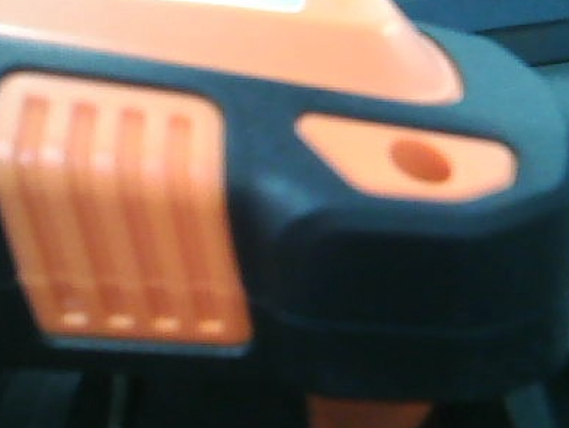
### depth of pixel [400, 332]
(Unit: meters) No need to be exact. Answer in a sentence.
Along the camera's viewing axis, pixel [400, 332] is 0.06 m out.

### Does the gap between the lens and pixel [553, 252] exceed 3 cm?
yes

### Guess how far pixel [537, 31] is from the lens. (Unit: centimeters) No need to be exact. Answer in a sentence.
In this image, the depth of pixel [537, 31] is roughly 67 cm.

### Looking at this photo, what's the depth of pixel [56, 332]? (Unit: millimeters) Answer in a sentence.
The range from the camera to pixel [56, 332] is 66 mm.

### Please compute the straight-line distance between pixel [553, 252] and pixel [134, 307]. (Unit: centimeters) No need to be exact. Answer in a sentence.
In the real scene, pixel [553, 252] and pixel [134, 307] are separated by 4 cm, point to point.

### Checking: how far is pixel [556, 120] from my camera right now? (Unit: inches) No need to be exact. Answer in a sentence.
The distance between the lens and pixel [556, 120] is 3 in.

